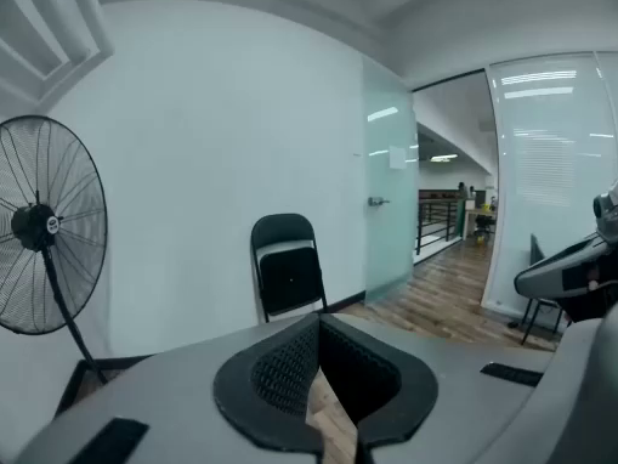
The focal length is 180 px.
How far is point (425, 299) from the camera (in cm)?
167.2
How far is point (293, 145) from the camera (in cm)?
119.7
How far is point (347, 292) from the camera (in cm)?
167.8
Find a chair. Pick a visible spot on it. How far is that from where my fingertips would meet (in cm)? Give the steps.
Where the fingertips would meet: at (325, 310), depth ≈ 11.0 cm
Chair: at (289, 269), depth ≈ 117.9 cm
Ahead = object depth - fingertip depth = 117.9 - 11.0 = 106.9 cm
Right of the fingertips ≈ -16.4 cm
Down from the fingertips ≈ 22.9 cm
Straight-line distance = √(ahead² + right² + down²) = √(106.9² + (-16.4)² + 22.9²) = 110.5 cm
